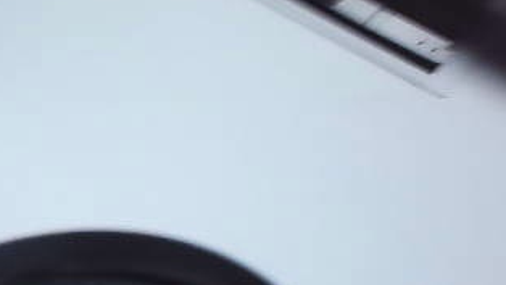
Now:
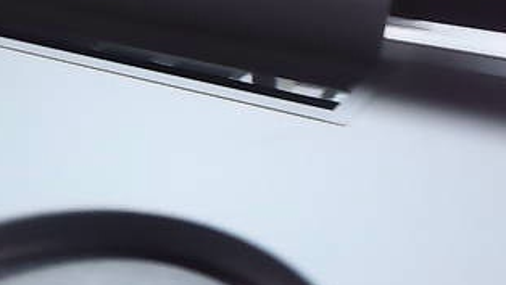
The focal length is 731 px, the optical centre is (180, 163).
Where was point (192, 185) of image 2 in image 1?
[285, 147]
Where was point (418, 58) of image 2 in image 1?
out of view
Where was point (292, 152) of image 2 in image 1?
[388, 121]
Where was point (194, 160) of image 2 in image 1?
[287, 111]
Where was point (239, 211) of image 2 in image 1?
[333, 193]
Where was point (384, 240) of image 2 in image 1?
[478, 263]
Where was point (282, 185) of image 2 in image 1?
[378, 166]
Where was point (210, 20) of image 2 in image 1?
out of view
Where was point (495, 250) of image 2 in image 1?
out of view
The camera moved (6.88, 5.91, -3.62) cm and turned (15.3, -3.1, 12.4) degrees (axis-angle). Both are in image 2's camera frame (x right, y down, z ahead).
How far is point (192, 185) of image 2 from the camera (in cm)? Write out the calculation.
In image 1: (285, 147)
Lens distortion: small
Without the rotation = (285, 147) rotated by (-15.3, 3.1, -12.4) degrees = (344, 317)
Shift in x = 344 - 192 = 152 px
Pixels from centre = 344 - 180 = 164 px
Depth = (focal length * move right - pixels from centre * move ahead) / shift = (731 * 6.88 - 164 * (-3.62)) / 152 = (5029.28 - (-593.68)) / 152 = 5622.96 / 152 = 37.0 cm
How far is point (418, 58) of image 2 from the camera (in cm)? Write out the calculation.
In image 1: out of view, so can't triangulate
Depth ≈ 52.7 cm
